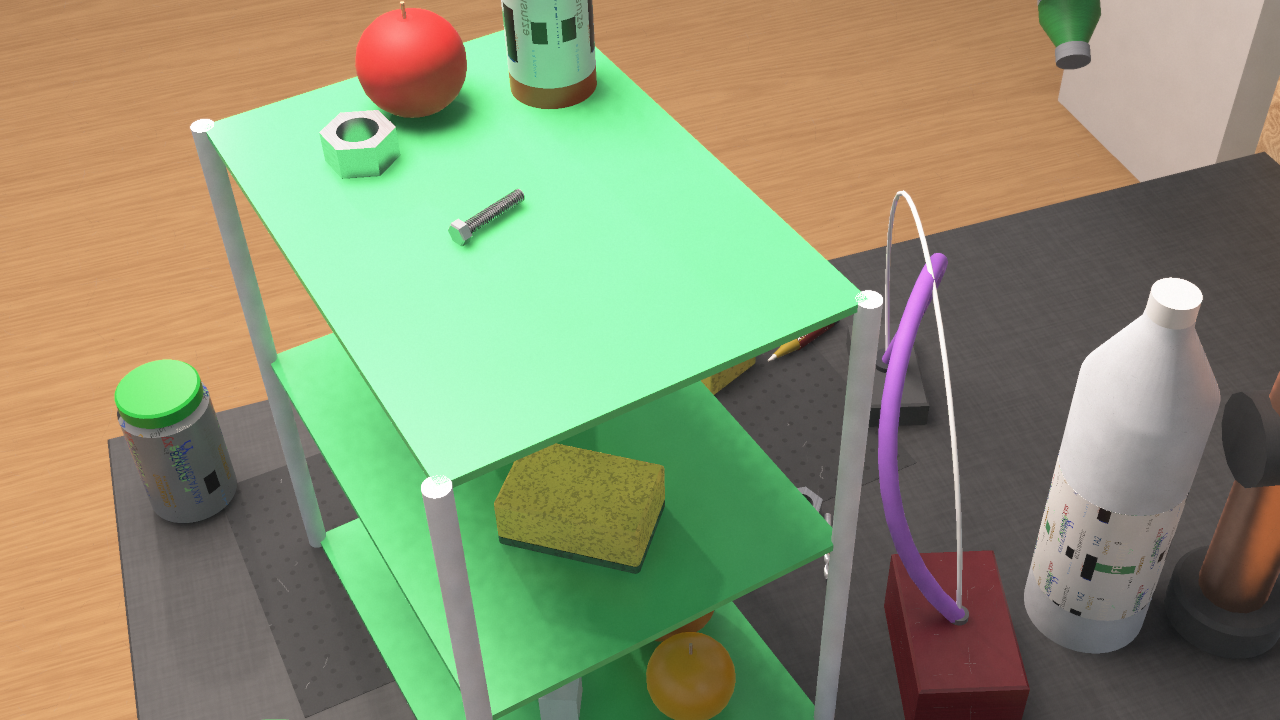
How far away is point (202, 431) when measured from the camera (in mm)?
1127

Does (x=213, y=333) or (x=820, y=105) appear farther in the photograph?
(x=820, y=105)

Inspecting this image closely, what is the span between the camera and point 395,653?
107.6cm

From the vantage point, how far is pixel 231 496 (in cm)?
118.9

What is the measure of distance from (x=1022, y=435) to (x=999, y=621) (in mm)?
257

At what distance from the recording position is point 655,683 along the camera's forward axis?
1001 millimetres

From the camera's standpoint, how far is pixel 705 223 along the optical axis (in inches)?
31.79

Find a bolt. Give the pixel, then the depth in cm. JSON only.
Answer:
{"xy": [483, 217], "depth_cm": 80.2}

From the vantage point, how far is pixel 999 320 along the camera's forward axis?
1.332 m

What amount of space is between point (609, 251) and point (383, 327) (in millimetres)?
130

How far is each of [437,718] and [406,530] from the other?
0.643ft

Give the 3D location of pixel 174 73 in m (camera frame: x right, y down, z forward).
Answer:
(-0.991, -0.610, 3.094)

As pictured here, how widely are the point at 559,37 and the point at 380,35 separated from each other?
0.344 ft

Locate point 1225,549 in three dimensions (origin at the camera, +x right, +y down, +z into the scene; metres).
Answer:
(0.411, 0.133, 1.020)

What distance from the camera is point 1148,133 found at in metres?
2.660

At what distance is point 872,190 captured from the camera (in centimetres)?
273.2

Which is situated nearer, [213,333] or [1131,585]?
[1131,585]

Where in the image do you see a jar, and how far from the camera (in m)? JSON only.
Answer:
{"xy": [175, 440], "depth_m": 1.111}
